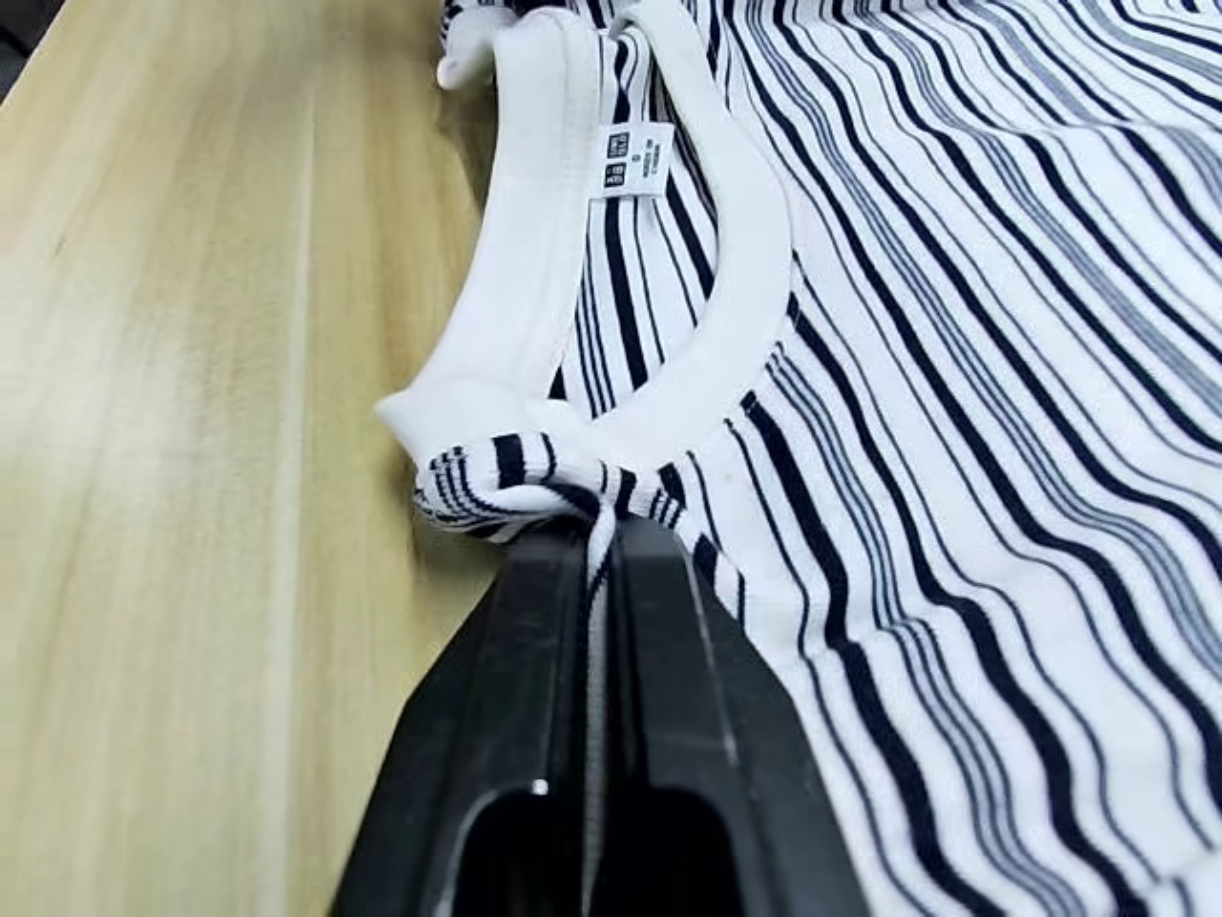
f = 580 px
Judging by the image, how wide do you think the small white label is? The small white label has a width of 19 mm.
